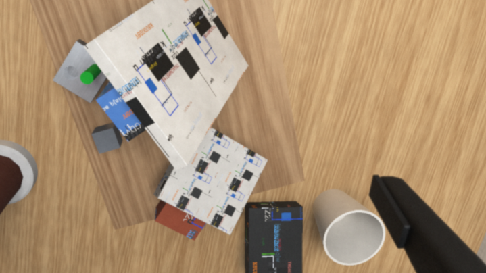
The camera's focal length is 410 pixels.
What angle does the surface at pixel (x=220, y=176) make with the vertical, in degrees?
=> 68
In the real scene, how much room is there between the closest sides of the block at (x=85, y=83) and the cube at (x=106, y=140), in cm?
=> 3.8
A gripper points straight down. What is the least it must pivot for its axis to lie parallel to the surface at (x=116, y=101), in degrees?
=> 90
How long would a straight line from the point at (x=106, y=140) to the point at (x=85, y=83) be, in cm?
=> 10.1
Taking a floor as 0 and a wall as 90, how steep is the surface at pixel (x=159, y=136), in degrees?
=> 28
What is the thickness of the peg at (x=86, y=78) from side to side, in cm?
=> 1.5
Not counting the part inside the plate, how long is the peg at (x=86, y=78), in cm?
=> 5.5
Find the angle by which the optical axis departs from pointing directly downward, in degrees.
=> 21
